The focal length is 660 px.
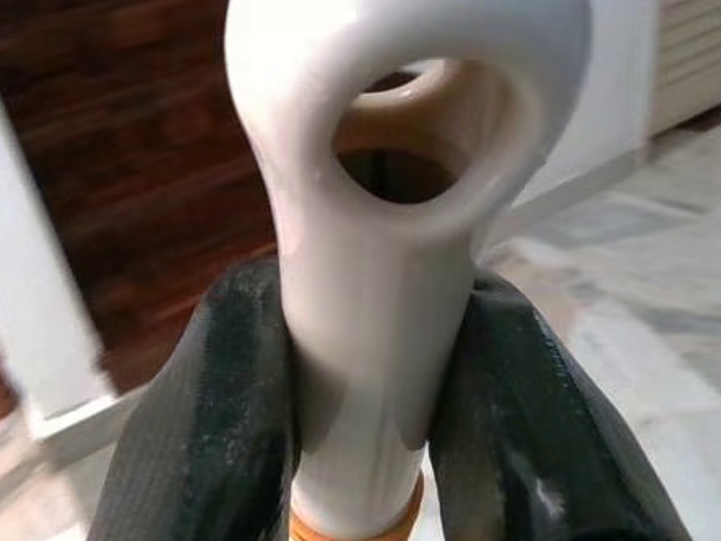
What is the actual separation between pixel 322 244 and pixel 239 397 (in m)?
0.017

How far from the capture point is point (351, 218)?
6.1cm

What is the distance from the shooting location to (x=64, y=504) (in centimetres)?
101.1

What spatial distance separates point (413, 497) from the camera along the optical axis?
0.105 metres

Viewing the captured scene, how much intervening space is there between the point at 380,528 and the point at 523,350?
1.91 inches

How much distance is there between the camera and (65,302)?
95.8 centimetres

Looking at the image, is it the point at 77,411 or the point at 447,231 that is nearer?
the point at 447,231

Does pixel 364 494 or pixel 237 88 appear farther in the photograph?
pixel 364 494

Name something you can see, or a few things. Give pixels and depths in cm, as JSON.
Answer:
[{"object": "pale broom handle", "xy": [410, 96], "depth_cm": 6.7}]

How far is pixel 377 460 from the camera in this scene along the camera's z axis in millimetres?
89

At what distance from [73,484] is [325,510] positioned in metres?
1.095

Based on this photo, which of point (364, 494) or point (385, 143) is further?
point (364, 494)

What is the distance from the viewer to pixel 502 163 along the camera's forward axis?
0.210 feet

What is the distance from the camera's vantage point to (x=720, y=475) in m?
0.940

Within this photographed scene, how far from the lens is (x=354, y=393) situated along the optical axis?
77 mm

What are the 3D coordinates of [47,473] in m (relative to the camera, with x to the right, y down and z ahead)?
(-0.519, 0.337, 1.073)

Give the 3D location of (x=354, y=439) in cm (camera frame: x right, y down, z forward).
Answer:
(-0.1, 2.1, 8.4)

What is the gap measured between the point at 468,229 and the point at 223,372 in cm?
2.8
